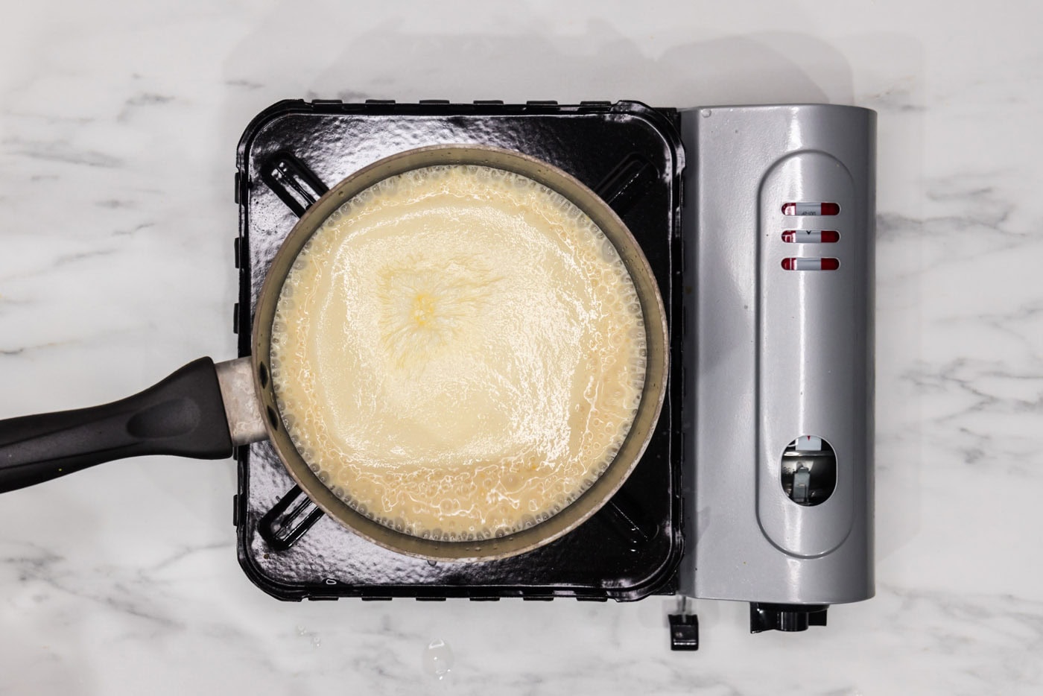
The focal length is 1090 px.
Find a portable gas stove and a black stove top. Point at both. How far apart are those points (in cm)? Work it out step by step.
Portable gas stove: pixel (730, 352), depth ≈ 59.6 cm
Black stove top: pixel (556, 138), depth ≈ 59.1 cm
Gap across the image ≈ 15.0 cm
Depth gap = 59.6 - 59.1 = 0.5 cm
Straight-line distance = √(gap across the image² + depth gap²) = √(15.0² + 0.5²) = 15.0 cm
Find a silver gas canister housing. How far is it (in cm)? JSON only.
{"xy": [780, 359], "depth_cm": 59.2}
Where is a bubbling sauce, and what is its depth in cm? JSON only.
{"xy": [459, 353], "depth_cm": 56.7}
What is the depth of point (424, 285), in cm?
56.4
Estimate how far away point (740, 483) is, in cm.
60.0
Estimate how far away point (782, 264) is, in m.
0.590
